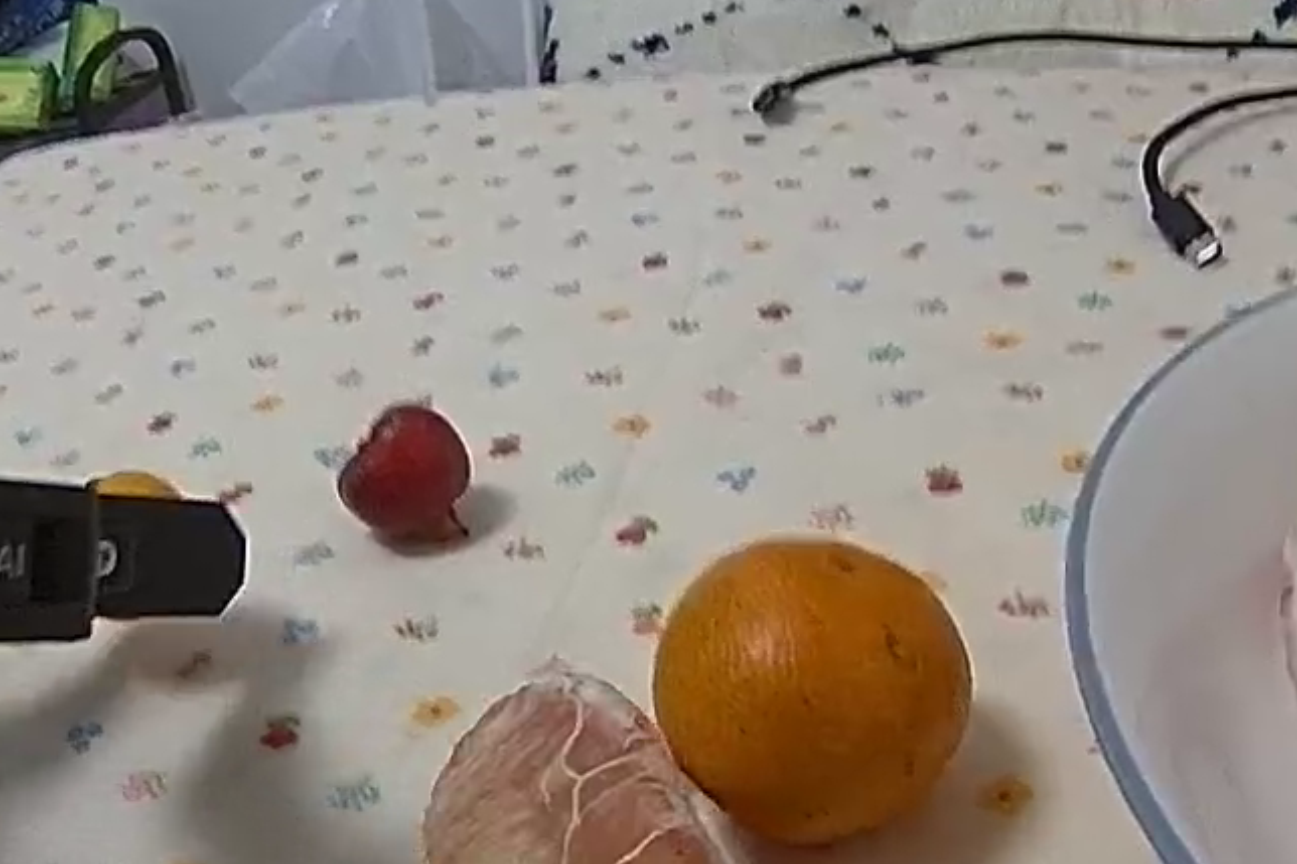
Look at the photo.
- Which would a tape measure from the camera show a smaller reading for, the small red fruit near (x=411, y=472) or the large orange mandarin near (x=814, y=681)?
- The large orange mandarin
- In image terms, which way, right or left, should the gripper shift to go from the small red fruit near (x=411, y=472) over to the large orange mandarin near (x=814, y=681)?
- Right
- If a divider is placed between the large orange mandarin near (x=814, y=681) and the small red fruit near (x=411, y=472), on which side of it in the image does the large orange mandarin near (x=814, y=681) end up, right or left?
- Right
